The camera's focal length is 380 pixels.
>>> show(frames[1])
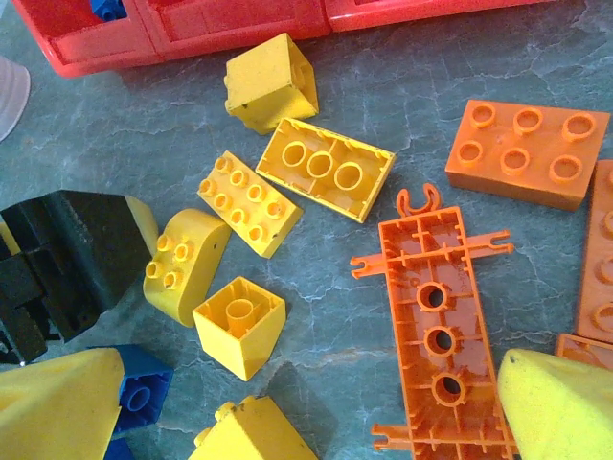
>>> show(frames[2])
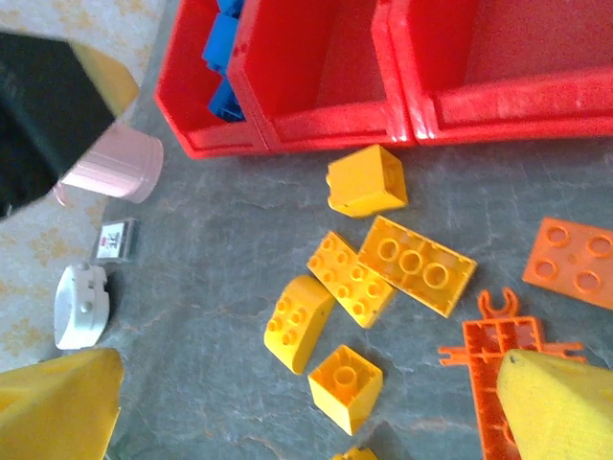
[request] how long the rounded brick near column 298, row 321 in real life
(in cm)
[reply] 6.0
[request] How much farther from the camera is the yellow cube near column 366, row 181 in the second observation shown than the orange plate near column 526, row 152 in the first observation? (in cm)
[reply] 9.4
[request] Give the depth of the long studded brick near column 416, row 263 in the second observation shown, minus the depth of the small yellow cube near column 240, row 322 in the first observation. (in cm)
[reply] 3.8
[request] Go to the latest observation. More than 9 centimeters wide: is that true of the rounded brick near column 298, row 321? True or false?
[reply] False.
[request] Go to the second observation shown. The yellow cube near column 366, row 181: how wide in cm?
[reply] 4.9
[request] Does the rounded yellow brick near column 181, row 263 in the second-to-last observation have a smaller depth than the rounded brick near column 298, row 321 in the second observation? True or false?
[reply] True.
